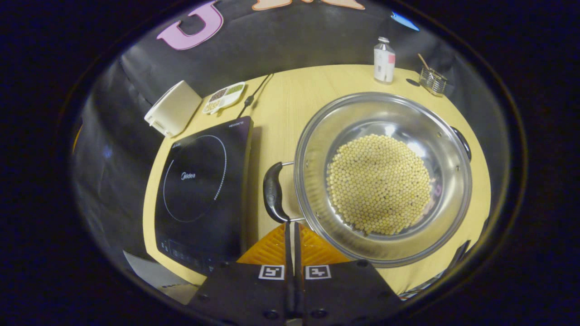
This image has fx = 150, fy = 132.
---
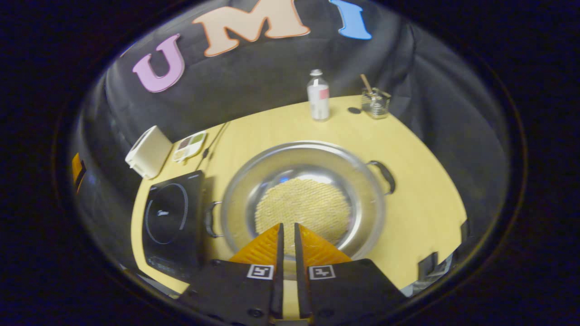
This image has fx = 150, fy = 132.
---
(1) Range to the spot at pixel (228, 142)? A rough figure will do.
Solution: 49 centimetres
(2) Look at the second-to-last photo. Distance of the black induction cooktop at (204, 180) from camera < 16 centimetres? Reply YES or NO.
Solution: NO
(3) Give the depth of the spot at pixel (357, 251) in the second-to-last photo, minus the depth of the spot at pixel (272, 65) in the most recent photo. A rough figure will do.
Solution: -26 centimetres
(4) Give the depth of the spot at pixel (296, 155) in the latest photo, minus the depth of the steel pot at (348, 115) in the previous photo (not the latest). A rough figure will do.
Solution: 8 centimetres
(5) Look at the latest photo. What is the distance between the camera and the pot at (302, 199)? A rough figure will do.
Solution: 29 centimetres
